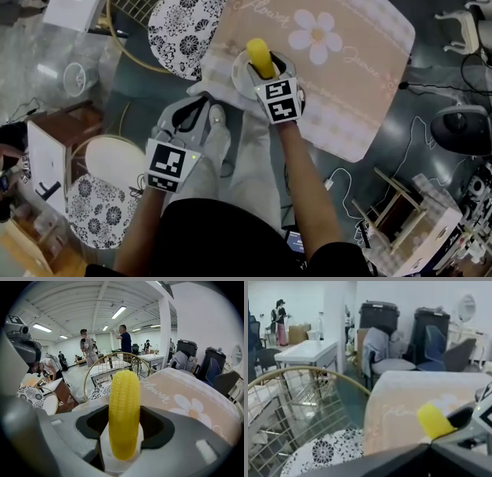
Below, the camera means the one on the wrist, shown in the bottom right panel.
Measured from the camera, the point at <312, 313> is 200.9 inches away.
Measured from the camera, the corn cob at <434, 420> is 9.6 inches away.
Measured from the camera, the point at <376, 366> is 52.8 inches away.
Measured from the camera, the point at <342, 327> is 78.9 inches away.
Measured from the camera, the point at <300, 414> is 72.1 inches away.
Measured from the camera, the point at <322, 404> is 69.3 inches away.
